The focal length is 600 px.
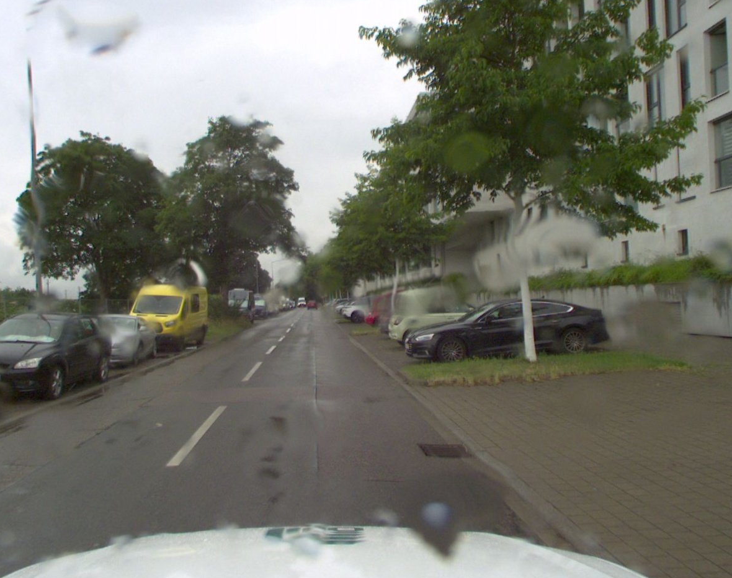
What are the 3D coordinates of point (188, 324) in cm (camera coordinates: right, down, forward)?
(-681, 130, 2210)

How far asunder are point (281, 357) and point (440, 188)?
744 centimetres

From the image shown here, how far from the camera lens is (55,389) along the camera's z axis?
1022 centimetres

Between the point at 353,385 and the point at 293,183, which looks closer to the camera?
the point at 353,385

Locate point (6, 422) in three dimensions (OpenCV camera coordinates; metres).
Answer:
(-5.43, 1.98, 8.50)

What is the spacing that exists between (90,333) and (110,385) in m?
1.25

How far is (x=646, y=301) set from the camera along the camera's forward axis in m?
19.2

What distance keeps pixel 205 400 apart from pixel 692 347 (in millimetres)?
10891

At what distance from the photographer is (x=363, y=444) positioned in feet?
21.1

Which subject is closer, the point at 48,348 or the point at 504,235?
the point at 48,348

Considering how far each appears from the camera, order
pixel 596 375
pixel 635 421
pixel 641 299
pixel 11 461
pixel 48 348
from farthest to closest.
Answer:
pixel 641 299
pixel 596 375
pixel 48 348
pixel 635 421
pixel 11 461

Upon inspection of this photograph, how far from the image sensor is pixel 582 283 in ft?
76.6

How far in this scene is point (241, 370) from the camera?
1414cm

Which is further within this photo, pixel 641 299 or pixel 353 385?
pixel 641 299

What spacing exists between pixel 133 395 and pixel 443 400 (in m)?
5.82

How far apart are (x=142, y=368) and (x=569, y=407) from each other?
11.5 meters

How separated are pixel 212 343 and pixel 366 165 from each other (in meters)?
17.3

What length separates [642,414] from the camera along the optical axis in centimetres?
764

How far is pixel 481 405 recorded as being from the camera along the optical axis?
8.75 metres

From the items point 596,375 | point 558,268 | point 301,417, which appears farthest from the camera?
point 558,268

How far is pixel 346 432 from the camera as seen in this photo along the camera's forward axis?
711cm

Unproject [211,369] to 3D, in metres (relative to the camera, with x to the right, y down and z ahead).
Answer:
(-3.94, 1.99, 14.69)

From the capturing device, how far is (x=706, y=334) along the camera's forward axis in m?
16.5
